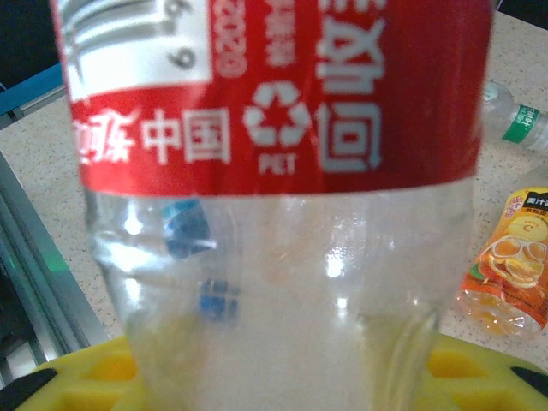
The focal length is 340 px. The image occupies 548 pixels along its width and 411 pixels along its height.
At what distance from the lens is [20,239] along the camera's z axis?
0.39 metres

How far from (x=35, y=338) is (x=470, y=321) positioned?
16.17 inches

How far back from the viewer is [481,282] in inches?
10.47

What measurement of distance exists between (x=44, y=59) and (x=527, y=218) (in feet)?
2.29

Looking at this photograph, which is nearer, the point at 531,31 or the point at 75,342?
the point at 75,342

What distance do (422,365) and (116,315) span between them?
31.4 centimetres

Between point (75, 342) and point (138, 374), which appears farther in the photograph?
point (75, 342)

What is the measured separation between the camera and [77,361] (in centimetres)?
6.6

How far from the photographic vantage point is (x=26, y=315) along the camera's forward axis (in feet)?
1.09

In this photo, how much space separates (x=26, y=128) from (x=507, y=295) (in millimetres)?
600

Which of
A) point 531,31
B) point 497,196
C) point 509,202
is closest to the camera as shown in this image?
point 509,202

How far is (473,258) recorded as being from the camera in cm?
32.8

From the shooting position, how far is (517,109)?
35.6cm

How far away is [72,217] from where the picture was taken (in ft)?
1.27

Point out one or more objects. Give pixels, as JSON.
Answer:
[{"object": "red-labelled bottle", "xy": [274, 128]}]

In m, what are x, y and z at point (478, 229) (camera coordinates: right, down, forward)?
(0.209, 0.021, 0.342)

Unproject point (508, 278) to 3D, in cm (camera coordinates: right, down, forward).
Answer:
(18.0, 5.4, 25.7)

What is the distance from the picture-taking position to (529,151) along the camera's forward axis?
0.39 m
